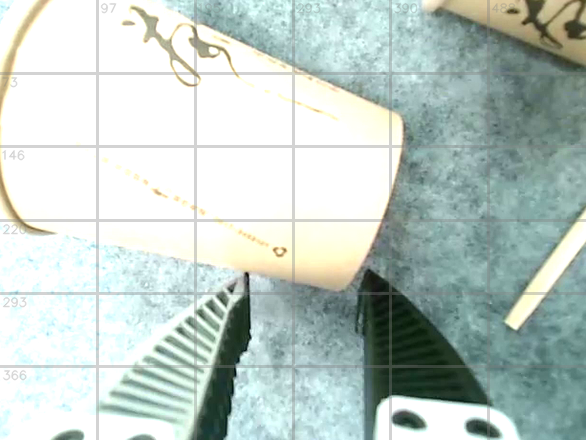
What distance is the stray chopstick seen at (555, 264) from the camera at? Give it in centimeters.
14.4 centimetres
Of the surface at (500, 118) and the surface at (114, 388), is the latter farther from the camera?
No
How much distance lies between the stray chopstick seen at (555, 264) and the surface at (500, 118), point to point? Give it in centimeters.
5.2 centimetres
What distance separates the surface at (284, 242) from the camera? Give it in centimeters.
10.1 centimetres
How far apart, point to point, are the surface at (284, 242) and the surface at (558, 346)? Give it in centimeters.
10.9 centimetres
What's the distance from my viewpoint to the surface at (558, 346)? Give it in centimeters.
14.6 centimetres
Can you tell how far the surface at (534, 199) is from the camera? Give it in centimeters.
14.7 centimetres
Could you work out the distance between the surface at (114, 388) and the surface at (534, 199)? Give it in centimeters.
13.8 centimetres
